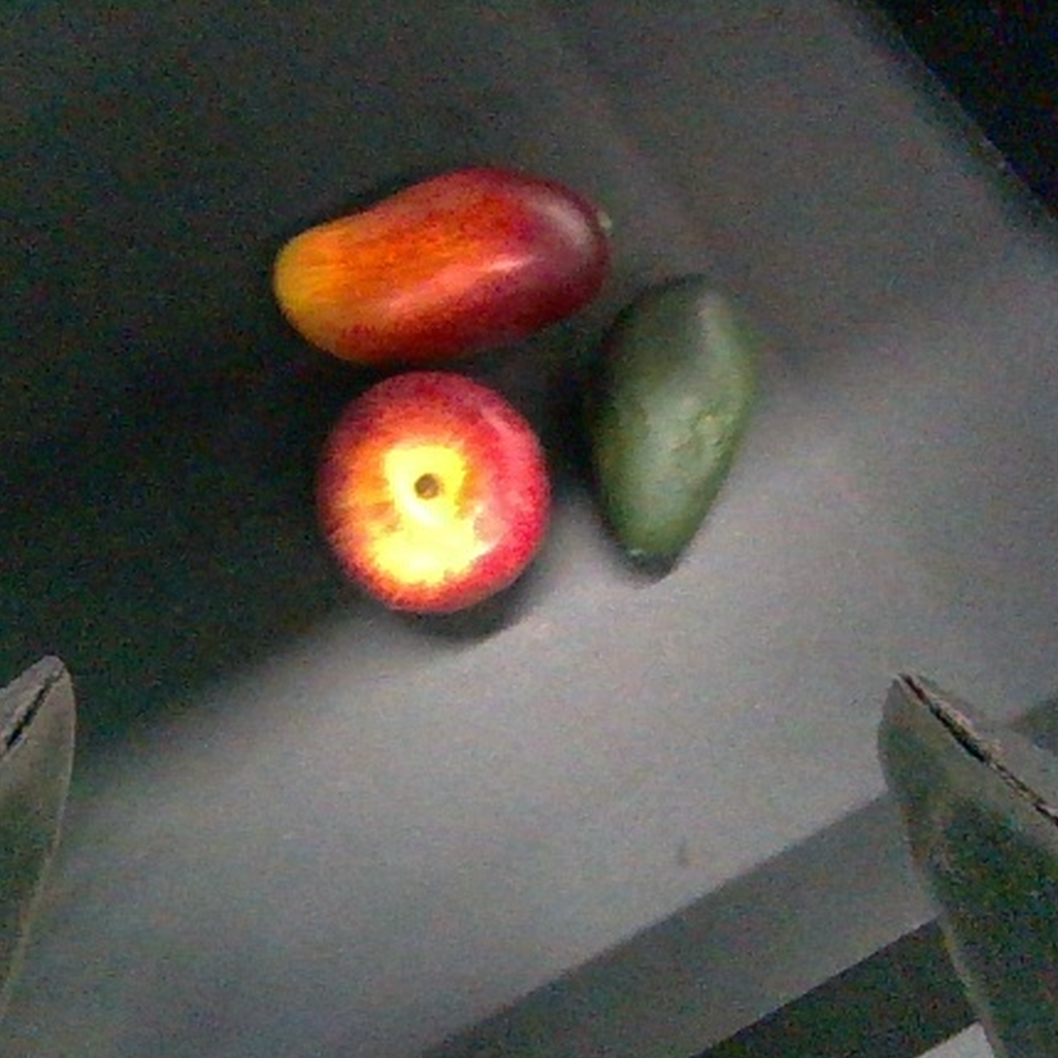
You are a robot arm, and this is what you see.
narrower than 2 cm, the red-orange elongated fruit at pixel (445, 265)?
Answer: No
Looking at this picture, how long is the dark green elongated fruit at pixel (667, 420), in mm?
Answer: 91 mm
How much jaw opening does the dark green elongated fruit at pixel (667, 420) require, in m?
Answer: 0.052 m
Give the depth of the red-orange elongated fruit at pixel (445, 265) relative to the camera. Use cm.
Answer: 33.0 cm
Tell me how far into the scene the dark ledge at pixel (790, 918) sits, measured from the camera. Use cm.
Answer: 32.2 cm
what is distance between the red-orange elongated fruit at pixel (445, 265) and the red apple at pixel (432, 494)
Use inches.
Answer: 3.3 in
